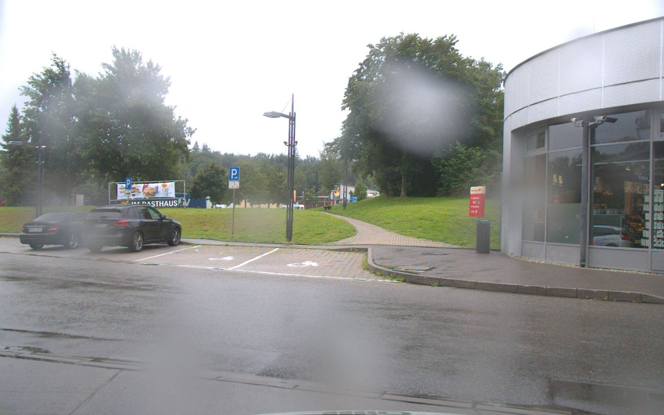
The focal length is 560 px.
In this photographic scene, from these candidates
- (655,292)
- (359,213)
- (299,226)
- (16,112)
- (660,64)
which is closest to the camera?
(655,292)

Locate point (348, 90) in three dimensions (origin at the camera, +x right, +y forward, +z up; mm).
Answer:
(825, 43930, 8514)

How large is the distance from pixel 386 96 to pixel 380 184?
11.9 m

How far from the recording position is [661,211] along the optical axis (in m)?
13.2

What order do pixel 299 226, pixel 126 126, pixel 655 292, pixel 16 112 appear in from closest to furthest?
1. pixel 655 292
2. pixel 299 226
3. pixel 16 112
4. pixel 126 126

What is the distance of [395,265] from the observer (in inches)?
544

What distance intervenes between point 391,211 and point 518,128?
19405 millimetres

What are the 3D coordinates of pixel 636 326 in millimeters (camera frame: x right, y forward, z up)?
(4039, 7533, -1572)

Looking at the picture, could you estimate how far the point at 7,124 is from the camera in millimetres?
46192

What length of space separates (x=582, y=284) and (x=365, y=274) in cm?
491

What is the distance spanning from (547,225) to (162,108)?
47633 mm

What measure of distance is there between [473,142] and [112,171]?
38741 mm

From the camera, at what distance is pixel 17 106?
4663cm

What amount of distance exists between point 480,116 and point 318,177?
36018mm

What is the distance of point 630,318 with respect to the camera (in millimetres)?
8158

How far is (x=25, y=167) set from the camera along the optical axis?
4660 cm

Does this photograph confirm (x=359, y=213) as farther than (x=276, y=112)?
Yes

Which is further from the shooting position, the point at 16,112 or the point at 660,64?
the point at 16,112

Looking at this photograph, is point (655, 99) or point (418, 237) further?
point (418, 237)

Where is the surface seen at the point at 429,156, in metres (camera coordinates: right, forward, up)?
(8.44, 51.12, 4.14)

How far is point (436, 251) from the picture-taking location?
17666 mm

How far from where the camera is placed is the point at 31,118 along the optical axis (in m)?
52.3

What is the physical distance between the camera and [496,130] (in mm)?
43438
